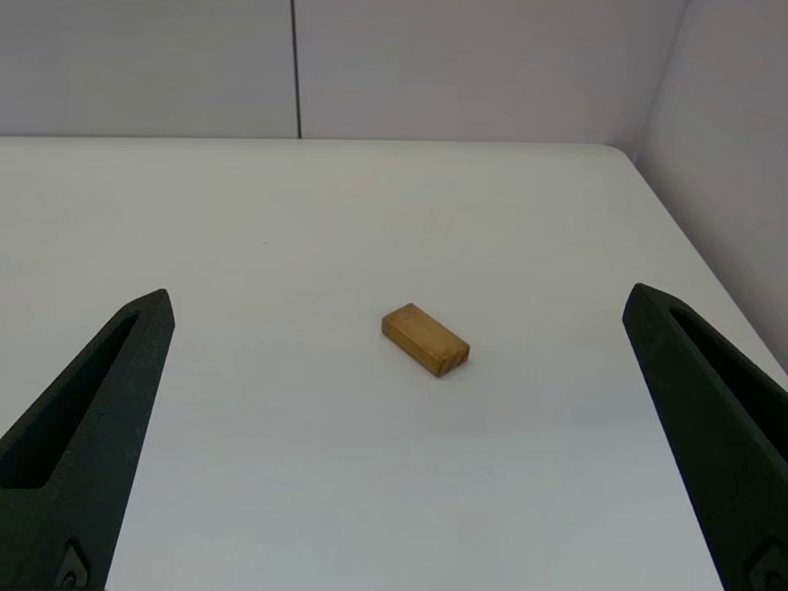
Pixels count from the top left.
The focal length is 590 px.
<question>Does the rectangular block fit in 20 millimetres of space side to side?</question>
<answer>nope</answer>
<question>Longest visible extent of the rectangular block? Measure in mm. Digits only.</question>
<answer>62</answer>
